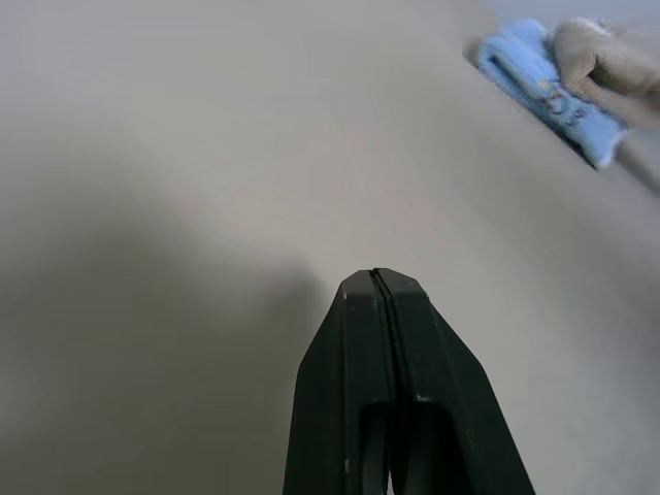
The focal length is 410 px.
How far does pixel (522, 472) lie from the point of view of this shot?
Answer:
Approx. 54mm.
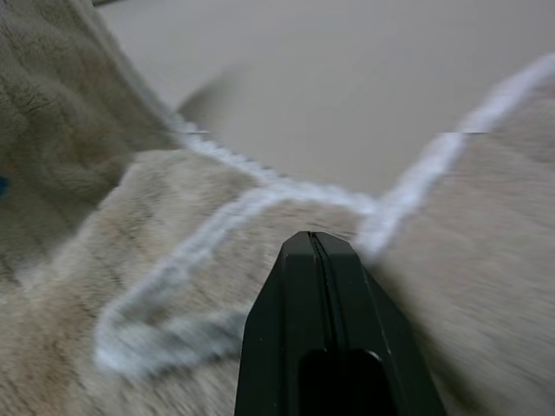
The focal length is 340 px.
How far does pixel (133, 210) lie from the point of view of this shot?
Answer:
Approx. 122mm.
